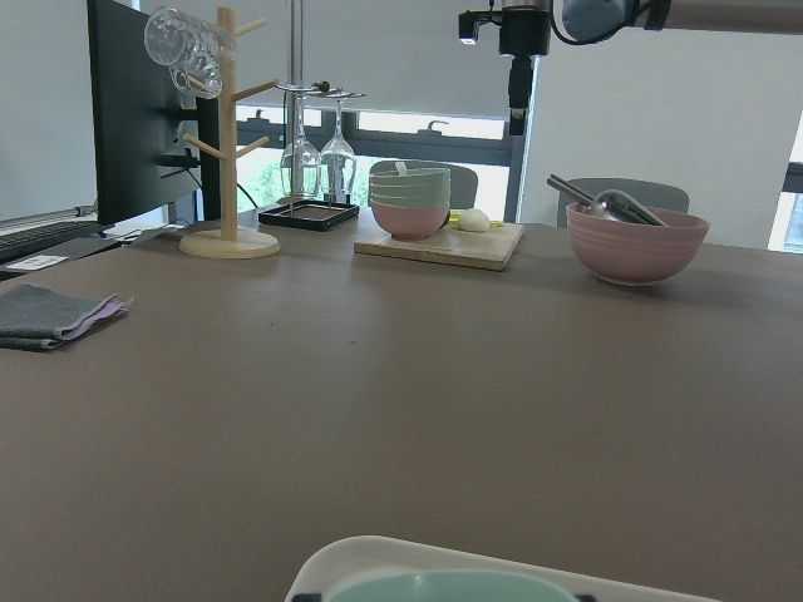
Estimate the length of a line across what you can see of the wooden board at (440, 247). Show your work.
Real size ≈ 26.0 cm
Edges: (354, 247), (515, 247)
Size in pixels = 515 - 354 = 161 px
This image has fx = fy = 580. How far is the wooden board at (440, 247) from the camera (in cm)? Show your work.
Distance = focal length · real size / size in pixels = 580 · 26.0 / 161 = 93.7 cm
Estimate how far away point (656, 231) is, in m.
0.749
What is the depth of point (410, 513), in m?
0.333
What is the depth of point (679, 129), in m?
2.011
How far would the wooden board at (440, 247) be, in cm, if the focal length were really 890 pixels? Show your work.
Distance = focal length · real size / size in pixels = 890 · 26.0 / 161 = 143.7 cm
